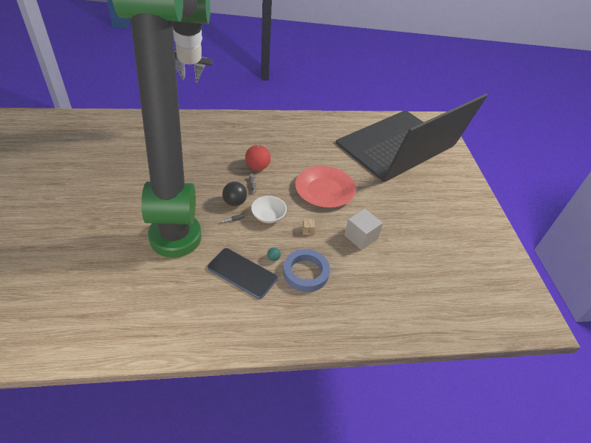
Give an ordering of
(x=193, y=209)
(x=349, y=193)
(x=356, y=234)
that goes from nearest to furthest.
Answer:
(x=193, y=209), (x=356, y=234), (x=349, y=193)

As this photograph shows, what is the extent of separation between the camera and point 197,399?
1.761 m

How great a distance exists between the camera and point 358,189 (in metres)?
1.329

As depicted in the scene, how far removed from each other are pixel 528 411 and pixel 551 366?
26.1 cm

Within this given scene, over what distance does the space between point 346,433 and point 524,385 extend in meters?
0.794

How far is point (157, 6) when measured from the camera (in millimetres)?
787

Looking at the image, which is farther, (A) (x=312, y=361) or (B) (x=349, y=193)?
(B) (x=349, y=193)

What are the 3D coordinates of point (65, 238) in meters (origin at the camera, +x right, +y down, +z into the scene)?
(-0.566, 0.041, 1.125)

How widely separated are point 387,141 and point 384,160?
0.101m

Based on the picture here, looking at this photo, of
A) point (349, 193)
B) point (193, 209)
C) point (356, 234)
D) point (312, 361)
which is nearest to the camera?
point (312, 361)

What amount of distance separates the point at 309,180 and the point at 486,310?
22.89 inches

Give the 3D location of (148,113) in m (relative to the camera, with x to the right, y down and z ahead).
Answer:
(-0.291, -0.214, 0.904)

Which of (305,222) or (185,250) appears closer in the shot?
(185,250)

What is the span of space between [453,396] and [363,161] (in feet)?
3.569

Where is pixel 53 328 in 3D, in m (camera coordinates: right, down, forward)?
(-0.508, 0.226, 0.960)

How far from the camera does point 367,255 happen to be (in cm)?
116.2

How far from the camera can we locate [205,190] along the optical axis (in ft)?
4.186

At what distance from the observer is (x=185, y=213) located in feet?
3.348

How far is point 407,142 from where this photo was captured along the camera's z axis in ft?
4.039

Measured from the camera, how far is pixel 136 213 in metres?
1.198

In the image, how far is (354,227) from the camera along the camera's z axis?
45.20 inches

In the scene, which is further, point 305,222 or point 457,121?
point 457,121

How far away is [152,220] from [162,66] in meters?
0.346
